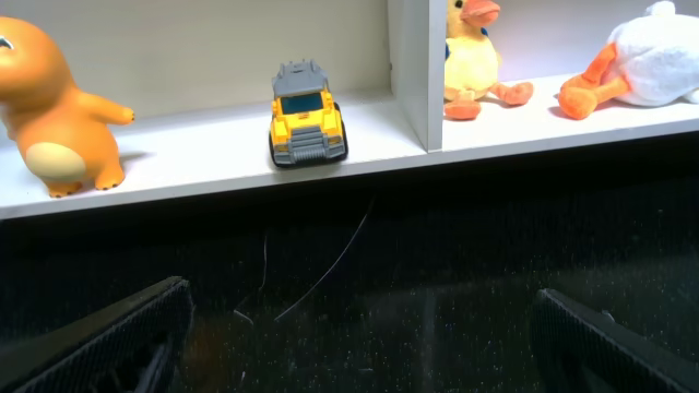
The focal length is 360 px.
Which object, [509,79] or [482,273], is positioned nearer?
[482,273]

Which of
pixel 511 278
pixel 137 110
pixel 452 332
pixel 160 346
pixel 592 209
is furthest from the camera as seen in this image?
pixel 137 110

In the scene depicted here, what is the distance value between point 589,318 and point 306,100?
9.37 inches

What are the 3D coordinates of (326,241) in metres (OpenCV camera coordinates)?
(-0.016, 0.045, 0.362)

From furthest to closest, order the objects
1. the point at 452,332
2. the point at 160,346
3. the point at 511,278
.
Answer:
1. the point at 511,278
2. the point at 452,332
3. the point at 160,346

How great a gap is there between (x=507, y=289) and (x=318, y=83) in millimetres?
223

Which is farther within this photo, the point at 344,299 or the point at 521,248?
the point at 521,248

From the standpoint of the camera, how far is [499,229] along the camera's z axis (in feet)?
1.133

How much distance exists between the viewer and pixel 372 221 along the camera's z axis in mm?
381

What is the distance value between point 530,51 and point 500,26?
0.050 m

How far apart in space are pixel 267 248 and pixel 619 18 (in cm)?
47.0

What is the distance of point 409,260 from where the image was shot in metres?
0.326

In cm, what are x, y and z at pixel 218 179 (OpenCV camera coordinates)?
(-10.4, -1.5, 29.9)

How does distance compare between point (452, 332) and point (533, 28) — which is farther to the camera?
point (533, 28)

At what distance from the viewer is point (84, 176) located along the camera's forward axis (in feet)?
0.972

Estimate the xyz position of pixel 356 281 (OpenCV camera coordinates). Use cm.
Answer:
(1.3, 7.3, 31.1)

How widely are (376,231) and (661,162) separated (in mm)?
346

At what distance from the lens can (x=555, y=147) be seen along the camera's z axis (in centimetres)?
30.3

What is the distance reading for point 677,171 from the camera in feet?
1.282

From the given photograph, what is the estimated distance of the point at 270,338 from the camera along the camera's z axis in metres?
0.271

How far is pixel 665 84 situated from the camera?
297mm

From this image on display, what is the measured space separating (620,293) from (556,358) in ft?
0.812

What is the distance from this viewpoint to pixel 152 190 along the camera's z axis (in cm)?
30.1
